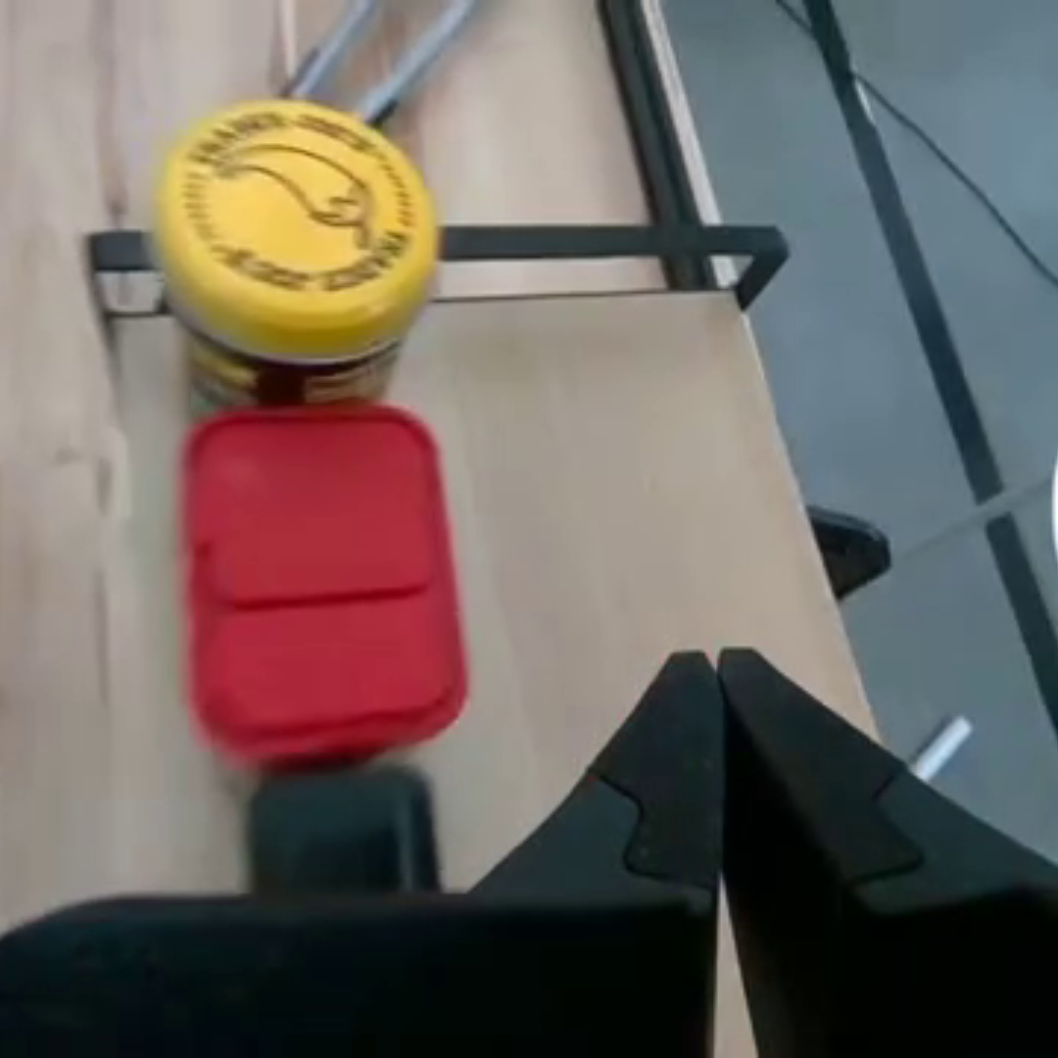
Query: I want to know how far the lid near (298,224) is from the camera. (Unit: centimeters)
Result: 16.6 cm
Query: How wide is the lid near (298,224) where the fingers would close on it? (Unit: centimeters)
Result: 4.7 cm
